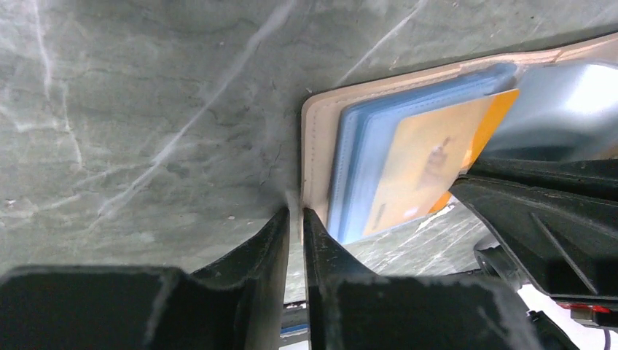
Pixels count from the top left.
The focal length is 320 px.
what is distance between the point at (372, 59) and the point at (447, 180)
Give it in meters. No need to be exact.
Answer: 0.09 meters.
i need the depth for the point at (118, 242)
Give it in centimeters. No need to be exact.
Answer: 12 centimeters.
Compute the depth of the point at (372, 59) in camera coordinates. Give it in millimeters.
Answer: 98 millimeters.
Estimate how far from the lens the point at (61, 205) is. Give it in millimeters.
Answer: 100 millimeters.
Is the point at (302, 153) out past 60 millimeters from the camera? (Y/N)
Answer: Y.
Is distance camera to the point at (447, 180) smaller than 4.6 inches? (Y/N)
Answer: N.
